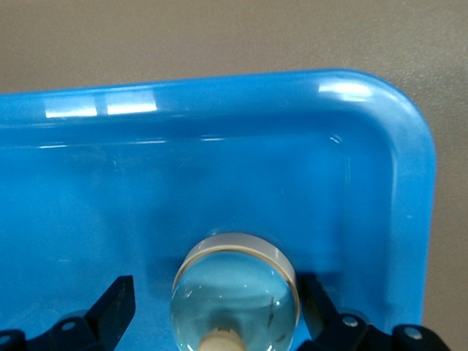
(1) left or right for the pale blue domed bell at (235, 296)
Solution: right
